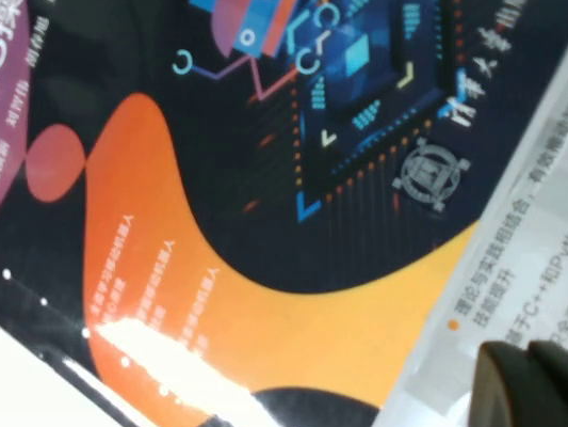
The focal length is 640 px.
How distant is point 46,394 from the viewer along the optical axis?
25.5 centimetres

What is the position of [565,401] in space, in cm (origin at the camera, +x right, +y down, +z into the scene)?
(4.0, 2.7, 9.3)

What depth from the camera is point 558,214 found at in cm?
16.4

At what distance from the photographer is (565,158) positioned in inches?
6.41

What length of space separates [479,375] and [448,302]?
0.043 meters

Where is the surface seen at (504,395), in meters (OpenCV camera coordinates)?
(0.032, 0.027, 0.097)

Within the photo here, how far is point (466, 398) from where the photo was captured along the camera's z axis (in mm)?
173

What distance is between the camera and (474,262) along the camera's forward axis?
172 mm

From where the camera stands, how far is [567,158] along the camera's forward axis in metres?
0.163

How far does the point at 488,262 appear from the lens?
0.171 meters

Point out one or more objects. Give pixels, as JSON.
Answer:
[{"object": "cover", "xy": [246, 160]}]

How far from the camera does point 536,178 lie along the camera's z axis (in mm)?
166

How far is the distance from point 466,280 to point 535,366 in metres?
0.070
